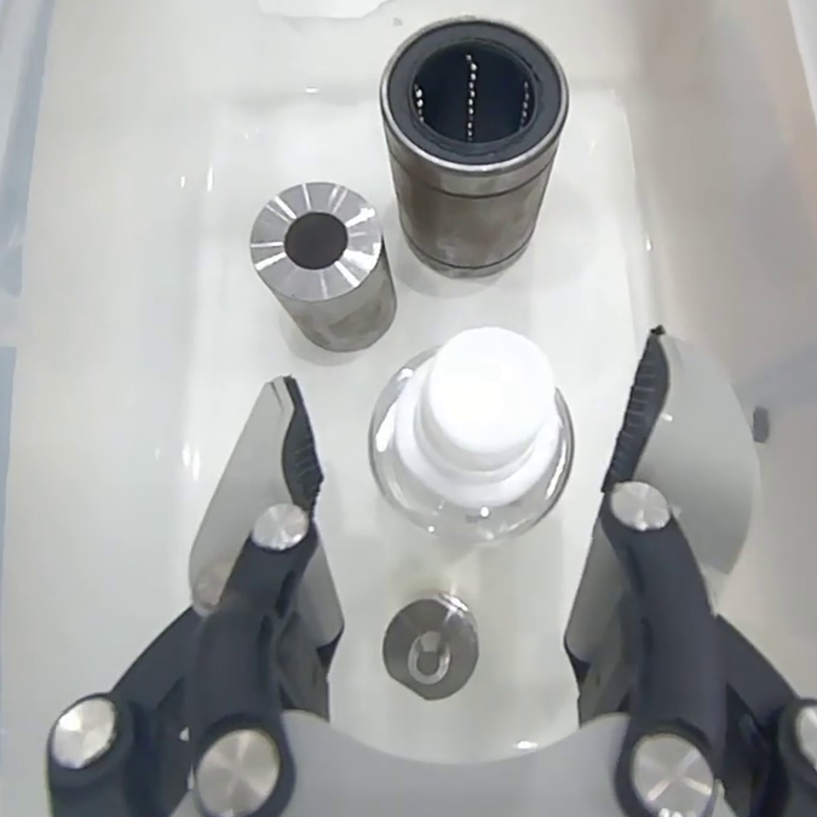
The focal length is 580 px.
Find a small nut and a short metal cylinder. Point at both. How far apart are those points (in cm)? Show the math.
Small nut: at (429, 648), depth ~ 14.0 cm
Short metal cylinder: at (322, 265), depth ~ 16.3 cm
Difference across the image ~ 10.3 cm
Depth difference = 16.3 - 14.0 = 2.3 cm
Distance = sqrt(difference across the image**2 + depth difference**2) = sqrt(10.3**2 + 2.3**2) = 10.6 cm
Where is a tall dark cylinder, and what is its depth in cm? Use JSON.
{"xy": [473, 151], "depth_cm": 15.1}
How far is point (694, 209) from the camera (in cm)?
19.2
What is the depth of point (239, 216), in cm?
22.0
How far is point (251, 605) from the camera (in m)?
0.075
